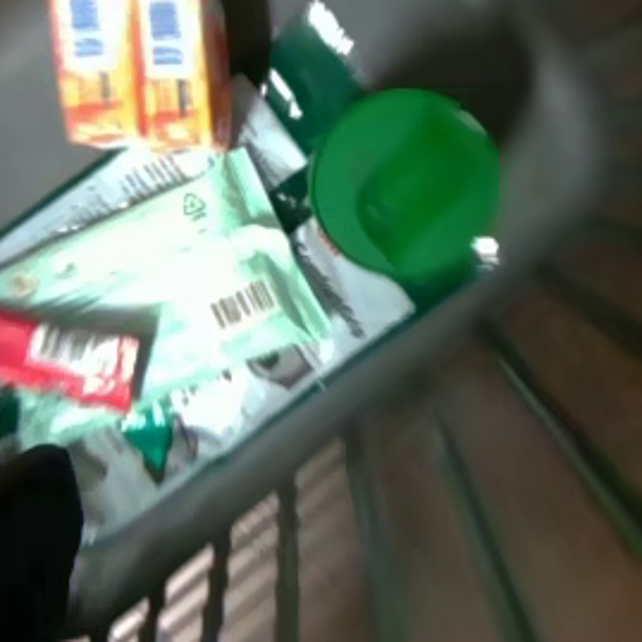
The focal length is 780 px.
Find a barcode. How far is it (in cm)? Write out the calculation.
Position in the image: (244, 306)
Opposite edges: (215, 319), (271, 293)
Span in the image = sqrt((271 - 215)^2 + (319 - 293)^2) = 62 px
Physical span: about 2.6 cm
Distance from the camera = focal length * physical span / span in the image = 780 * 2.6 / 62 = 32.7 cm
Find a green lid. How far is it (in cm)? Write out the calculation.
Position in the image: (404, 175)
Opposite edges: (365, 267), (449, 100)
Span in the image = sqrt((449 - 365)^2 + (267 - 100)^2) = 187 px
Physical span: about 6.9 cm
Distance from the camera = focal length * physical span / span in the image = 780 * 6.9 / 187 = 28.8 cm
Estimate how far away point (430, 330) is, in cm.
37.0
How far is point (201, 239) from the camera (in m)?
0.334
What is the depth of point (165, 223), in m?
0.335
